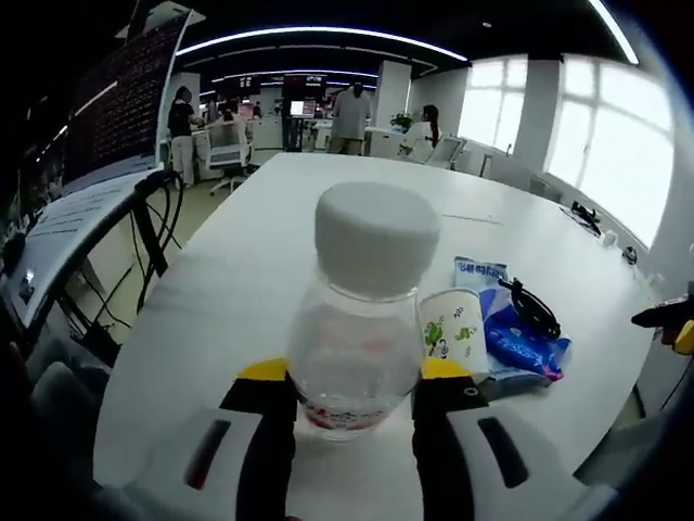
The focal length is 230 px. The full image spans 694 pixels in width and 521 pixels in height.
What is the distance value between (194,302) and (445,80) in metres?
6.219

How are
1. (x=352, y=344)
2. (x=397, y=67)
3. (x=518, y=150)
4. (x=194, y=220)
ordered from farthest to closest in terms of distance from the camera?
(x=397, y=67) → (x=518, y=150) → (x=194, y=220) → (x=352, y=344)

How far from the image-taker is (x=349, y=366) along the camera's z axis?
68mm

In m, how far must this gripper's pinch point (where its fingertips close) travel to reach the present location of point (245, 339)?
0.143

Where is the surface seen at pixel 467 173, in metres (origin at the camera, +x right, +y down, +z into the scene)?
(1.887, -1.422, 3.292)

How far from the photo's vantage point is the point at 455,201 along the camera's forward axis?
624 millimetres

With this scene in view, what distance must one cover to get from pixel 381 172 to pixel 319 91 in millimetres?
2766

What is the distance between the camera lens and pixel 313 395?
0.245 feet

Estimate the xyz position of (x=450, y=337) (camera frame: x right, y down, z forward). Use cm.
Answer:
(7.9, 6.4, 17.0)

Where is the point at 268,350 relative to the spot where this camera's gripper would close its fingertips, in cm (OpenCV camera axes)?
(-8.2, 3.9, 8.0)

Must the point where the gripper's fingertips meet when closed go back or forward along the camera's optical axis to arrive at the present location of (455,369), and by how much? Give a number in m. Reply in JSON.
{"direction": "back", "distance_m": 0.039}

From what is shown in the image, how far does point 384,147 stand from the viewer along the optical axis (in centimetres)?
300.3

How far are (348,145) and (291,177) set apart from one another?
2374 mm

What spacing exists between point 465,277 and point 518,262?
0.200 metres

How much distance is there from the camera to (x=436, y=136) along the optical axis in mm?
2236

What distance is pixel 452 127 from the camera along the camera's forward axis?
4064mm

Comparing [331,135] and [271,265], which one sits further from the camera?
[331,135]

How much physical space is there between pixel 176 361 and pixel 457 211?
645 mm

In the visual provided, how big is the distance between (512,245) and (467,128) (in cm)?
445.4

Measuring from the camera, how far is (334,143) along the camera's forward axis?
2662 mm

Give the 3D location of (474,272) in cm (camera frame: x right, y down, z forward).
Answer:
(18.3, 2.1, 31.6)

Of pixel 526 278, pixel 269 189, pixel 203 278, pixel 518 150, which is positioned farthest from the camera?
pixel 518 150

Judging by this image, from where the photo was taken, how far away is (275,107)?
3.486m

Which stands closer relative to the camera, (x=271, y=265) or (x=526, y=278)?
(x=271, y=265)

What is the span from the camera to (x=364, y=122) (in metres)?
2.475

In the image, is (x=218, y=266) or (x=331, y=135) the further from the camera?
(x=331, y=135)

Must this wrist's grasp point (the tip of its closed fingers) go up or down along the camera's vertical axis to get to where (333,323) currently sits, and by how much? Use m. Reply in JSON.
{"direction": "up", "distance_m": 0.032}
